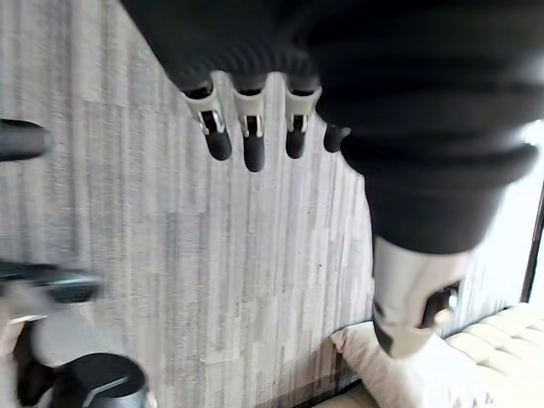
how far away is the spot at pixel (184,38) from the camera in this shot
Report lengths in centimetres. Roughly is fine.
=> About 7 cm.
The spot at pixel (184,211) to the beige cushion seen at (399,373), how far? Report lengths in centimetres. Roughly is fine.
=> About 82 cm.
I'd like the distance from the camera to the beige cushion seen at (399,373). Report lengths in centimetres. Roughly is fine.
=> About 81 cm.
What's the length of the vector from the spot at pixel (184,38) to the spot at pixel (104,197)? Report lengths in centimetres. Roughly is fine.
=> About 57 cm.
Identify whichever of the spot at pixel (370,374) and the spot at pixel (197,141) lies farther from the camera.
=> The spot at pixel (370,374).
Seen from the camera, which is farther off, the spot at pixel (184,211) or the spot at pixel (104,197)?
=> The spot at pixel (184,211).
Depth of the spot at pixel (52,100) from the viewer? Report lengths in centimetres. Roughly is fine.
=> About 47 cm.
